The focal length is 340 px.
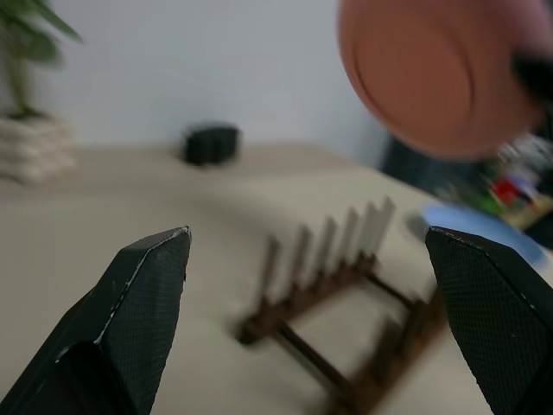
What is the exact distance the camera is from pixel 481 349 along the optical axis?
3.00 inches

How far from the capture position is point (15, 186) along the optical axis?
0.442 meters

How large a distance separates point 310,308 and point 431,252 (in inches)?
9.42

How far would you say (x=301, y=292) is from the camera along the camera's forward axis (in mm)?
331

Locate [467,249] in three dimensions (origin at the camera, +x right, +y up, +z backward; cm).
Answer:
(4.6, -1.0, -8.3)

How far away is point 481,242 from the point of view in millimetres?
81

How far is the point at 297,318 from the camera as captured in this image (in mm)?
316

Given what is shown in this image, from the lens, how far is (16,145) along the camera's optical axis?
17.28 inches

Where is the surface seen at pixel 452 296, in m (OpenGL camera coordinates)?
(0.046, -0.023, -0.090)

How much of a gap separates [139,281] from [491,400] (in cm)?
7.8

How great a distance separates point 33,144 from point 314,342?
423 millimetres

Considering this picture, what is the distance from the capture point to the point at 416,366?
290mm

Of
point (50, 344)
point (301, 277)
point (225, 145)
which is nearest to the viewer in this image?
point (50, 344)

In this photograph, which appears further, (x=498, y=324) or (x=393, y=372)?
(x=393, y=372)

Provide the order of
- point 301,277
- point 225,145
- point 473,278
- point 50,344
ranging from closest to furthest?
point 50,344, point 473,278, point 301,277, point 225,145

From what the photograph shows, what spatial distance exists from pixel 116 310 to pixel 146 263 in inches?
0.54

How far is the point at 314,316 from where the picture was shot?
33.0cm

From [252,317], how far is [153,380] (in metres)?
0.218

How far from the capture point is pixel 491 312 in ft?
0.239

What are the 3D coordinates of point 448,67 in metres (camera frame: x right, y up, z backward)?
(0.143, 0.118, -0.284)

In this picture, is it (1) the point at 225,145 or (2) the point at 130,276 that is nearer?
(2) the point at 130,276

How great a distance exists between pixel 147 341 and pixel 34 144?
0.478 metres

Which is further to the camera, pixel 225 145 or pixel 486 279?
pixel 225 145
